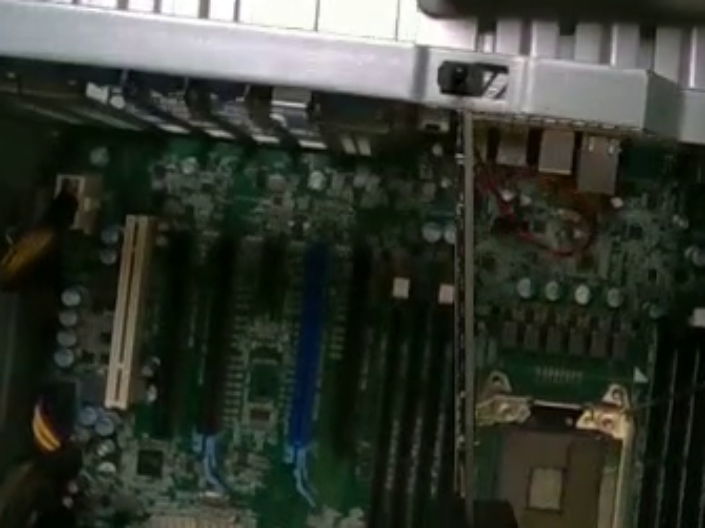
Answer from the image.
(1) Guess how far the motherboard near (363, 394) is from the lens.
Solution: ~387 mm
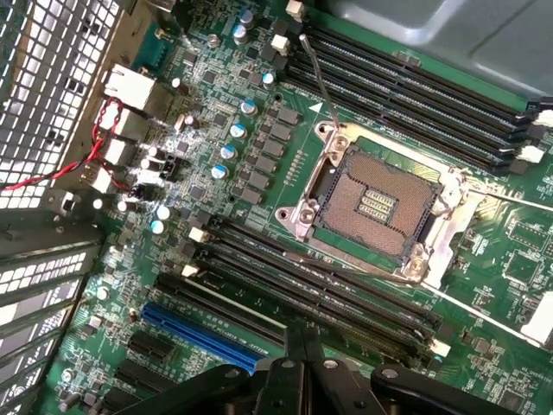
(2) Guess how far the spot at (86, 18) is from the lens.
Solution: ~153 mm
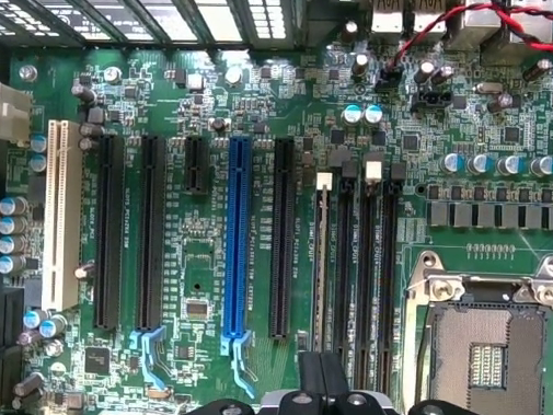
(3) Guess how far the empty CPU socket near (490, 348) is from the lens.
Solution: ~195 mm
